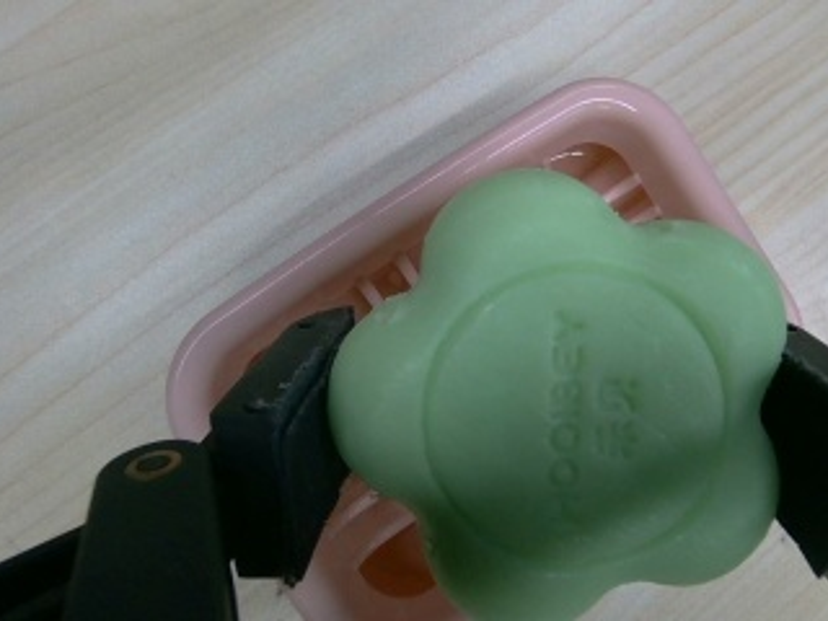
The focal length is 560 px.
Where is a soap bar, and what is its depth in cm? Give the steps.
Location: (547, 386)
Edge pixels: (332, 387), (759, 404)
Size in pixels = √((759 − 332)² + (404 − 387)²) = 427 px
Real size ≈ 5.9 cm
Distance = focal length × real size ÷ size in pixels = 560 × 5.9 ÷ 427 = 7.7 cm
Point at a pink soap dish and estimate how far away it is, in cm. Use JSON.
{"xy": [601, 133], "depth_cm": 12.6}
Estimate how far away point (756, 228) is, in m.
0.157
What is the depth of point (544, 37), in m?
0.150
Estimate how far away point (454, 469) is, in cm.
7.3
